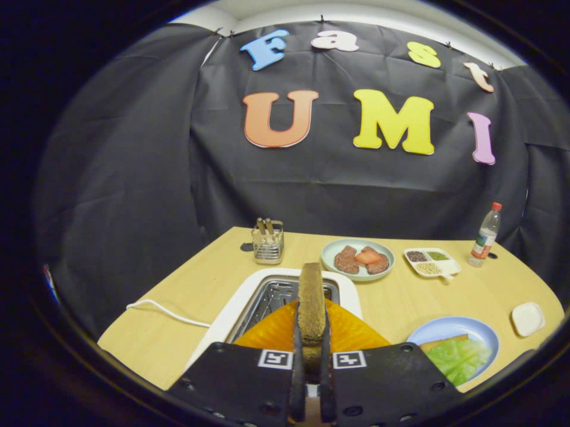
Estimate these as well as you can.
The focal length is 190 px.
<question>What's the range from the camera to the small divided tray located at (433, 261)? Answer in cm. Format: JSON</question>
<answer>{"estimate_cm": 40.6}</answer>
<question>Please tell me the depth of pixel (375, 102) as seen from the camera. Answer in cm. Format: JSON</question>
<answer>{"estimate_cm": 59.0}</answer>
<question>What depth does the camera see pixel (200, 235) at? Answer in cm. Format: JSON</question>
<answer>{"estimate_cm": 88.6}</answer>
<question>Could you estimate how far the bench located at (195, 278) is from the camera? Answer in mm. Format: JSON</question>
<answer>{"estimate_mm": 419}</answer>
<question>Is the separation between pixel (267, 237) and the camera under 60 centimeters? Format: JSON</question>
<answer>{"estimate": true}</answer>
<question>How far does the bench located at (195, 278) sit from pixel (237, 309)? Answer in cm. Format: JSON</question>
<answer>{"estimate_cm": 35.3}</answer>
